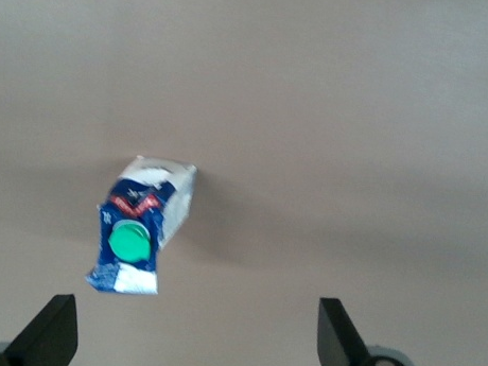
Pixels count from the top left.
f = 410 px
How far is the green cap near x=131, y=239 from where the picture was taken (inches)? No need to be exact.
14

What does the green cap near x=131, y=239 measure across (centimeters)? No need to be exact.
3

